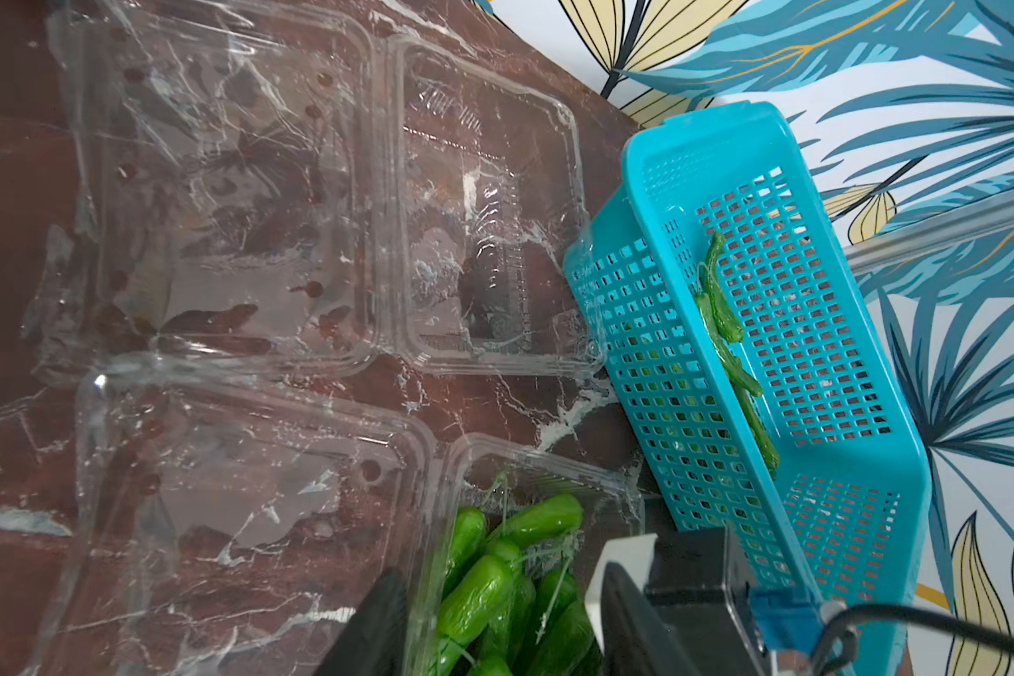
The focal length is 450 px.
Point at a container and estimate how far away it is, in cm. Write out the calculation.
Pixel: (491, 210)
Edges: (496, 75), (498, 372)
Size in the image = √((498 - 496)² + (372 - 75)²) = 297 px
Real size ≈ 22.4 cm
Distance = focal length × real size / size in the image = 450 × 22.4 / 297 = 33.9 cm
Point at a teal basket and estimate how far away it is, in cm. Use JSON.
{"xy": [828, 526], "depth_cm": 38.1}
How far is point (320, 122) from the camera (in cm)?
26.2
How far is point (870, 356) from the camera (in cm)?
40.2
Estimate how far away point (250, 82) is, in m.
0.244
